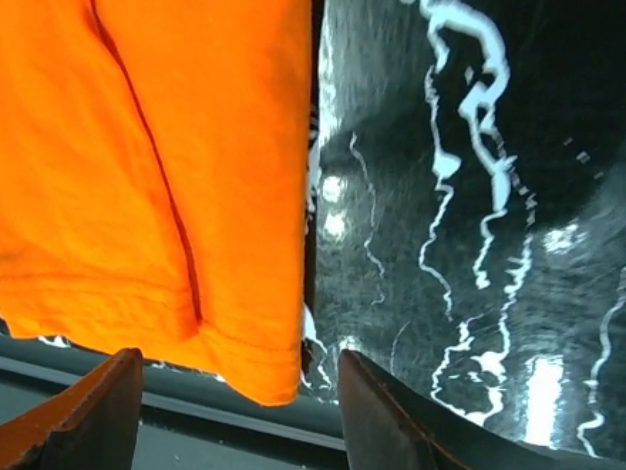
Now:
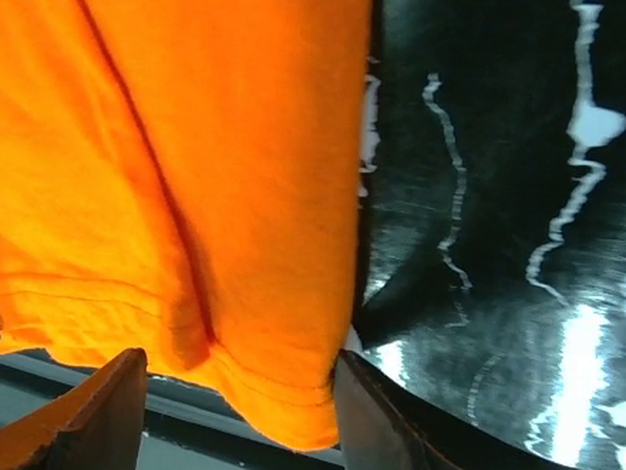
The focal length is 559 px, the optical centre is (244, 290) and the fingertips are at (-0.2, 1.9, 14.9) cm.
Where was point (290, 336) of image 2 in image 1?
[262, 310]
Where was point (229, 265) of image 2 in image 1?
[217, 260]
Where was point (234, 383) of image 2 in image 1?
[217, 351]
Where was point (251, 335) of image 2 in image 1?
[233, 309]
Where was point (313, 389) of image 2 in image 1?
[278, 351]
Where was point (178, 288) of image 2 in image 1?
[178, 278]
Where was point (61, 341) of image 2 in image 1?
[77, 330]
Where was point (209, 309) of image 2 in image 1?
[199, 297]
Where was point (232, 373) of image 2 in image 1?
[217, 344]
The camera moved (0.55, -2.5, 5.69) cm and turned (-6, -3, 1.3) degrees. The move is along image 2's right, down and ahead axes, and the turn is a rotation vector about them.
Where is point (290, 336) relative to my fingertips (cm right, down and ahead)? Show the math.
In image 1: (262, 310)
Lens distortion: small
With the camera's turn undone = (262, 310) rotated by (6, 3, -1.3) degrees = (291, 251)
Disparity in y = 251 - 336 = -85 px
Pixels from centre = 251 - 290 = -39 px
Depth = (focal length · move down - pixels from centre · move ahead) / disparity = (559 · (-2.5) - (-39) · 5.69) / (-85) = (-1397.5 - (-221.91)) / (-85) = -1175.59 / (-85) = 13.8 cm
Right of the camera = (x - centre x) · depth / focal length = (290 - 244) · 13.8 / 559 = 1.1 cm
Down from the camera = (y - centre y) · depth / focal length = (336 - 290) · 13.8 / 559 = 1.1 cm
Offset = (right, down, depth) - fingertips = (1.1, 1.1, 13.8) - (-0.2, 1.9, 14.9) = (1.3, -0.8, -1.1) cm
Between the fingers? maybe
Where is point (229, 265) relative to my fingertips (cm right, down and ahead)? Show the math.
In image 1: (217, 260)
Lens distortion: small
With the camera's turn undone = (217, 260) rotated by (6, 3, -1.3) degrees = (245, 201)
Disparity in y = 201 - 265 = -64 px
Pixels from centre = 201 - 290 = -89 px
Depth = (focal length · move down - pixels from centre · move ahead) / disparity = (559 · (-2.5) - (-89) · 5.69) / (-64) = (-1397.5 - (-506.41)) / (-64) = -891.09 / (-64) = 13.9 cm
Right of the camera = (x - centre x) · depth / focal length = (229 - 244) · 13.9 / 559 = -0.4 cm
Down from the camera = (y - centre y) · depth / focal length = (265 - 290) · 13.9 / 559 = -0.6 cm
Offset = (right, down, depth) - fingertips = (-0.4, -0.6, 13.9) - (-0.2, 1.9, 14.9) = (-0.2, -2.5, -1.0) cm
Between the fingers? no
